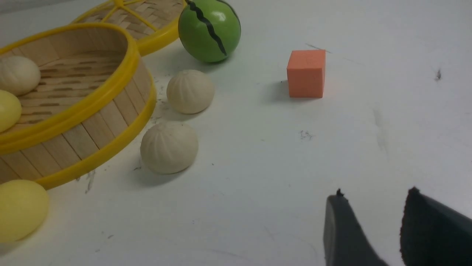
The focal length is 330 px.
| required jaw opening for the orange cube near [306, 74] | 4 cm |
| the cream pleated bun near [16, 74] vs the orange cube near [306, 74] closest | the orange cube |
| 3D dist the cream pleated bun near [16, 74] to the orange cube near [306, 74] | 33 cm |
